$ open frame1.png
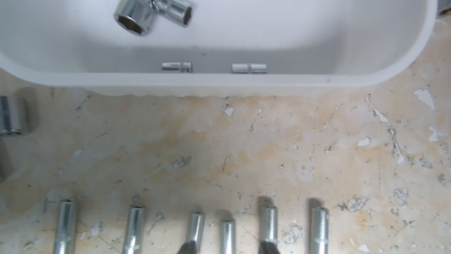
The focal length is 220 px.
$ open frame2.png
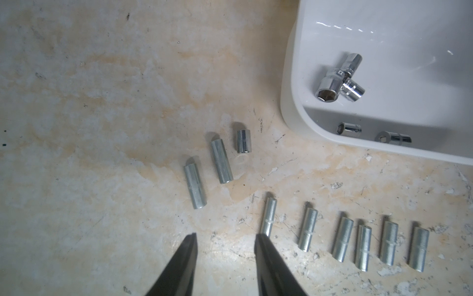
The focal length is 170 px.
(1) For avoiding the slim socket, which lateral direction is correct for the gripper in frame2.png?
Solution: left
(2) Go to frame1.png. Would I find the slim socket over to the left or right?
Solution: left
